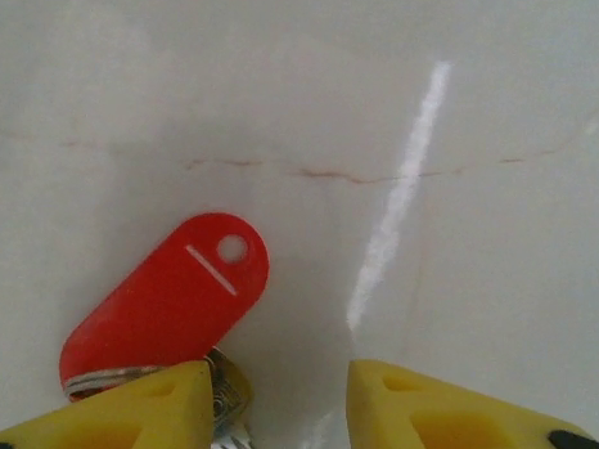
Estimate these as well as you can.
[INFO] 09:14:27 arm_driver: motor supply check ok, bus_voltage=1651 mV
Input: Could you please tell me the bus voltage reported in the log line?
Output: 1651 mV
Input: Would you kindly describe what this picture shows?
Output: A red tag-like object with a round hole lies beside a metallic item on a pale, marked surface, with yellow gripper fingers at the bottom edge.
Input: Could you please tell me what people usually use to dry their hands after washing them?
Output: A towel
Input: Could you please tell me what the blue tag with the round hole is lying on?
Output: The tag is red, on a pale surface.
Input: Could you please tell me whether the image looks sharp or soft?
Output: The image looks rather soft and grainy, with little fine detail.
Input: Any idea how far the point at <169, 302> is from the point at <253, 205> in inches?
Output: 1.0 in.
